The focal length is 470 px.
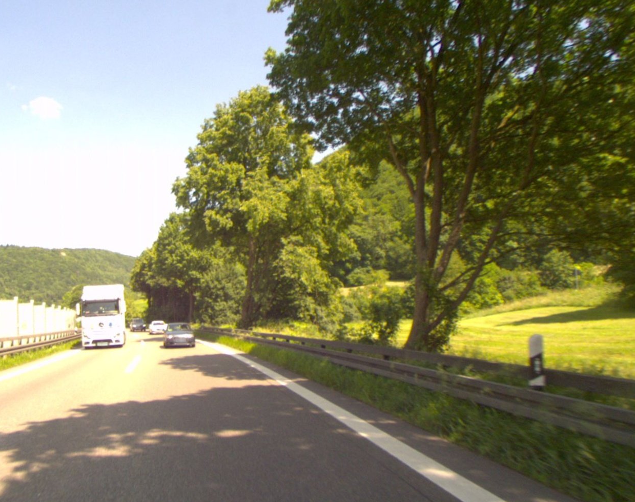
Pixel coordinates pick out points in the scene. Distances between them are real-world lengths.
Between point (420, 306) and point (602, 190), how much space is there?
418 centimetres

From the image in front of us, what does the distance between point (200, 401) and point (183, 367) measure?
275 inches

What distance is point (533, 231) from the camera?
12180mm

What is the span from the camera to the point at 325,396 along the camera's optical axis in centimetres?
932

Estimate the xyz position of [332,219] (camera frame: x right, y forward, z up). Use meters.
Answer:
(0.61, 36.10, 2.20)

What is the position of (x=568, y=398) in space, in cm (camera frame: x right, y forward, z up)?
(242, 543, -153)

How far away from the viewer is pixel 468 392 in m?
6.06

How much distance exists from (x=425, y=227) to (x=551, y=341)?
1781 cm

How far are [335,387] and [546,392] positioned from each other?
483 centimetres

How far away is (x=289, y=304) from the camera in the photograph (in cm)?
3237

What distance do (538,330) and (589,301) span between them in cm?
1352

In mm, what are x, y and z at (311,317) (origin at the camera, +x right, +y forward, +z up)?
(-738, 34938, -4834)

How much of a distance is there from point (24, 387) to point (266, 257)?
29.5 metres

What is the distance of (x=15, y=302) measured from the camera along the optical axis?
2269 centimetres

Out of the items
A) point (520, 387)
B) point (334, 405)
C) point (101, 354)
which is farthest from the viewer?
point (101, 354)

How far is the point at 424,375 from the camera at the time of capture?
7887 millimetres

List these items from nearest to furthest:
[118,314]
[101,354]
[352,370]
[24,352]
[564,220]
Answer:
1. [352,370]
2. [564,220]
3. [24,352]
4. [101,354]
5. [118,314]

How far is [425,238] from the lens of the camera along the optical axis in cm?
1370

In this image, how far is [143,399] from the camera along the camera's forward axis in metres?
8.88

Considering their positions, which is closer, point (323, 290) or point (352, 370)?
point (352, 370)

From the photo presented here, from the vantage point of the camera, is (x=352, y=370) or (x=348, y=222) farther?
(x=348, y=222)

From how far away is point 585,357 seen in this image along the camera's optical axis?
1993 cm

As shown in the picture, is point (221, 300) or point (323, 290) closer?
point (323, 290)
